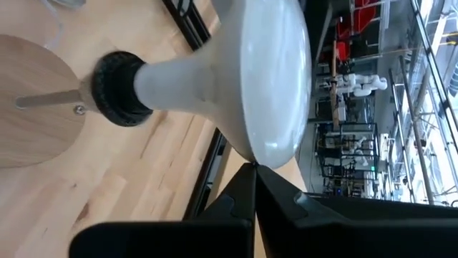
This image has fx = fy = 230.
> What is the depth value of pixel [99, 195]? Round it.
about 0.34 meters
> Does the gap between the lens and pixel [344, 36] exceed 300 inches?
no
